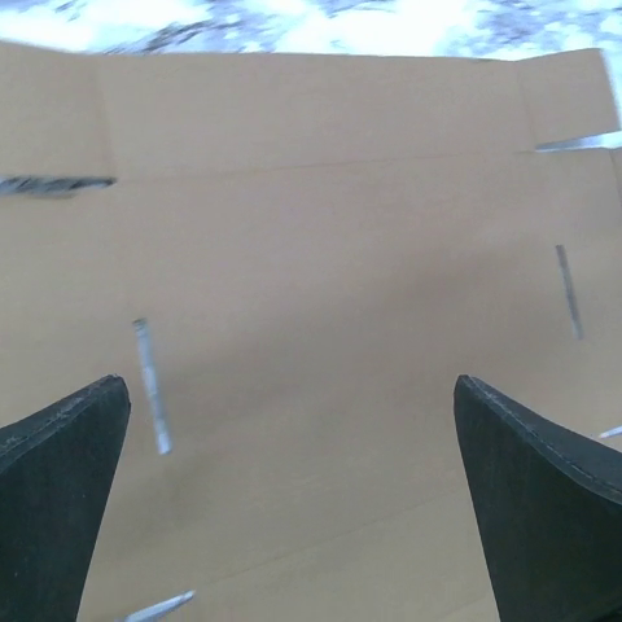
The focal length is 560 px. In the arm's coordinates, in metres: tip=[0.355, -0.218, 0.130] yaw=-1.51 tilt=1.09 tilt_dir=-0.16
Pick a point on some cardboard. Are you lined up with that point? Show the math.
Cardboard: at (336, 230)
Spot straight below the gripper: (199, 400)
Offset right in the image ≈ 0.067 m
Offset up in the image ≈ 0.088 m
Image right, in the arm's axes = (cos(yaw), sin(yaw)) = (cos(-1.51), sin(-1.51)) = (0.061, -0.998)
Image up, in the arm's axes = (-sin(yaw), cos(yaw)) = (0.998, 0.061)
Move = offset right * image right + offset up * image up = 0.067 * (0.061, -0.998) + 0.088 * (0.998, 0.061) = (0.092, -0.061) m
New position = tip + move = (0.355, -0.218) + (0.092, -0.061) = (0.447, -0.279) m
Distance to move = sqrt(0.092^2 + (-0.061)^2) = 0.110 m
Lined up (within 0.02 m)? 0.110 >= 0.02, so no
